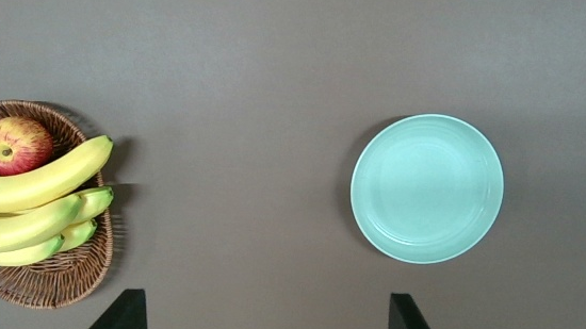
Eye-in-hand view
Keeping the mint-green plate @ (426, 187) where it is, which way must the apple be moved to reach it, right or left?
Right

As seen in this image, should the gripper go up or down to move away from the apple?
Down

